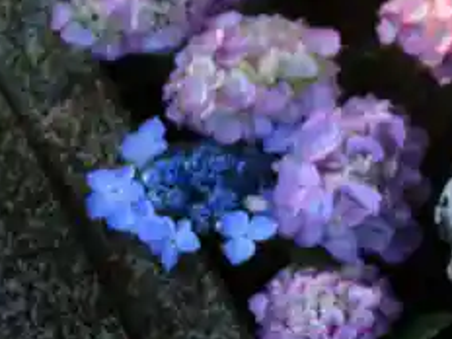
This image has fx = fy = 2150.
Estimate the distance that separates the pink hydrangea blossom at pixel (252, 76) and the point at (168, 209). In m, please. Reply in plain English. Approximately 0.14 meters.
What's the depth to the pink hydrangea blossom at pixel (252, 76) in m? Reply in plain English. That's 1.79 meters.
Along the viewing direction, how far away is the point at (277, 199) in m? Reply in plain English. Close to 1.75 meters.
Distance from the point at (277, 199) to the point at (417, 20) in m? Reply in plain English. Straight line: 0.21 meters.
